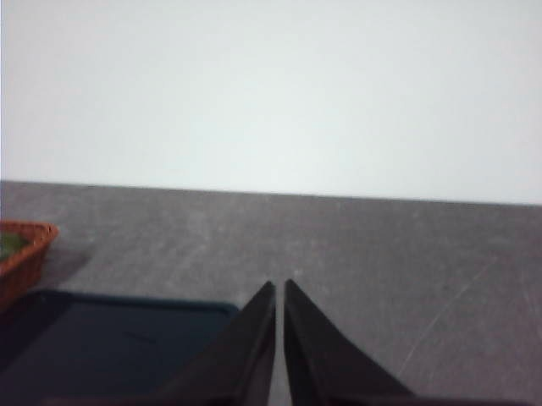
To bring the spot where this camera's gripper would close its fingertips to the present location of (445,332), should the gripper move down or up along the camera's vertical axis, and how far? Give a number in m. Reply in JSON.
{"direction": "down", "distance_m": 0.109}

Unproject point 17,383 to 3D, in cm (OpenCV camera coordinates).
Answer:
(-23.7, 16.6, 34.5)

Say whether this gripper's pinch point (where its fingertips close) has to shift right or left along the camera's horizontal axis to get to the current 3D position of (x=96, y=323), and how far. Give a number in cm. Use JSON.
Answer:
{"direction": "left", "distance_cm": 20.0}

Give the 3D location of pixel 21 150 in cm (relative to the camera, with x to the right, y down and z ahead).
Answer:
(-52.9, -10.5, 79.2)

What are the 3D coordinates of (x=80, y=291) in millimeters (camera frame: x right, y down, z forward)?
(-244, 111, 476)

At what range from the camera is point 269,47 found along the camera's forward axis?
650mm

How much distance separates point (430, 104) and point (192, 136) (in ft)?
1.417

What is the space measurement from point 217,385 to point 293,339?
0.032 meters

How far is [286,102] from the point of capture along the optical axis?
26.87 inches

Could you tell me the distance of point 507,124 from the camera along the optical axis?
65.0 centimetres

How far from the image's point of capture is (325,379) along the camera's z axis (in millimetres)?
71

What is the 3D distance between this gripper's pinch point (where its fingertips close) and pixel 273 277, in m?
0.382

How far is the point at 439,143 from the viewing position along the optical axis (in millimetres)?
676

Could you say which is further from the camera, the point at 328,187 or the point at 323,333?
the point at 328,187

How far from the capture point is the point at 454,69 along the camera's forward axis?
2.057 ft

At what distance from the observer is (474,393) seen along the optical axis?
13.26 inches

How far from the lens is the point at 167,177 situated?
772 millimetres

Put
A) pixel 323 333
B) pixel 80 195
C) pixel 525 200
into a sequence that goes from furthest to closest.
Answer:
pixel 80 195 > pixel 525 200 > pixel 323 333

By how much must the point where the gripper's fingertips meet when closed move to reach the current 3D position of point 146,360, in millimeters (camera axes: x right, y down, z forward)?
(-128, 124, 247)

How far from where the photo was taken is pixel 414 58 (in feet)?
2.061

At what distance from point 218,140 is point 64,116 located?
0.308m

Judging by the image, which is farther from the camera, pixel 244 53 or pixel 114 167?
pixel 114 167

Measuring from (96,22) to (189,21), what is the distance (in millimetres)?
169

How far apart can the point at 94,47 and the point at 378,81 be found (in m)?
0.507

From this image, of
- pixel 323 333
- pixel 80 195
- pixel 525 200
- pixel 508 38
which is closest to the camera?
pixel 323 333

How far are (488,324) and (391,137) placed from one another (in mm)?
364

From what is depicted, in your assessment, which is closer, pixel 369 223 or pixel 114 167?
pixel 369 223
